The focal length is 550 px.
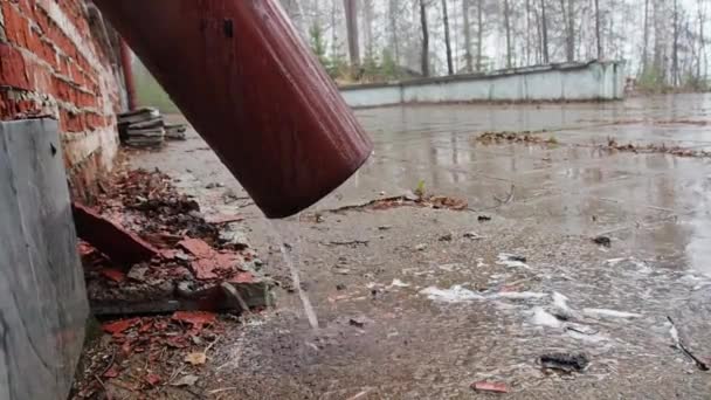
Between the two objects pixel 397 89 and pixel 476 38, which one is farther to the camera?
pixel 476 38

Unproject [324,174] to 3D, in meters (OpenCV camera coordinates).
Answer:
(-0.06, -0.05, 1.09)

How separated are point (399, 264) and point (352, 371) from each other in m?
0.74

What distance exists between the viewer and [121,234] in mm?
1580

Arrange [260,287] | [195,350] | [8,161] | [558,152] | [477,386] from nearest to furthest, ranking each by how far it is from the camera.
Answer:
[8,161] < [477,386] < [195,350] < [260,287] < [558,152]

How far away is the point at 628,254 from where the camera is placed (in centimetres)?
188

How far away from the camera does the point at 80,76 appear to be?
322 centimetres

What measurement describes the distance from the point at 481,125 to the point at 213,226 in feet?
20.8

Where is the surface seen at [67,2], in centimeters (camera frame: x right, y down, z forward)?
(-177, -121, 337)

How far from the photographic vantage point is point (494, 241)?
84.0 inches

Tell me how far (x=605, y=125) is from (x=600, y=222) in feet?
16.3

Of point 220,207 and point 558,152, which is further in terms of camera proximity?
point 558,152

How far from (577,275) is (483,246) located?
43 cm

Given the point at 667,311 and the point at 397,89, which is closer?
the point at 667,311

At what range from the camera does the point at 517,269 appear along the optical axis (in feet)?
5.92

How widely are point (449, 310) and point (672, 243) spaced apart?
3.25 feet

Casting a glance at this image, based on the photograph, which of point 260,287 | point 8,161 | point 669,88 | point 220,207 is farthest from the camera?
point 669,88

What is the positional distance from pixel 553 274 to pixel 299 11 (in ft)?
128

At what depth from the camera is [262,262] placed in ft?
6.46

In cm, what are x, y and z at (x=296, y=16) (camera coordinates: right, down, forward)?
(-355, -1100, 3300)

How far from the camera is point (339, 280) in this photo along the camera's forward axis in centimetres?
180

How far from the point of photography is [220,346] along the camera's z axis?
135 centimetres

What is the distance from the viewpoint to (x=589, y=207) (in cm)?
259
